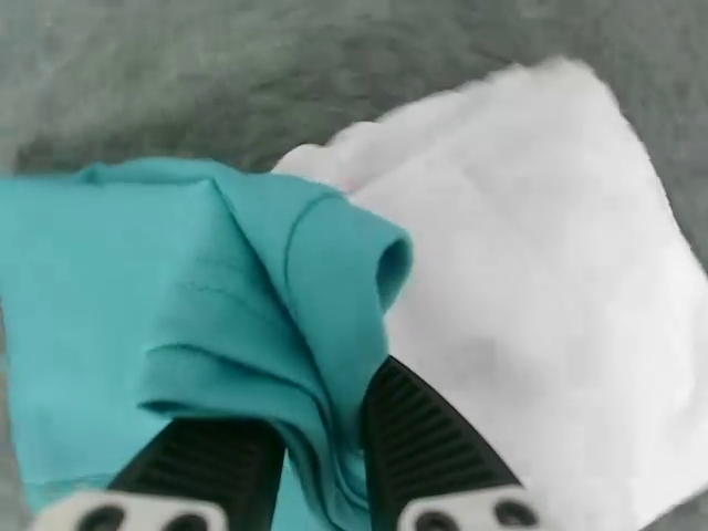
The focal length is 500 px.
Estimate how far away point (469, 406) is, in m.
0.170
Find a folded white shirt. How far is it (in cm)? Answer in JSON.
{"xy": [520, 254], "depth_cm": 17.8}
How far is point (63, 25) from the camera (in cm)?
18.1
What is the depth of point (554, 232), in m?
0.176
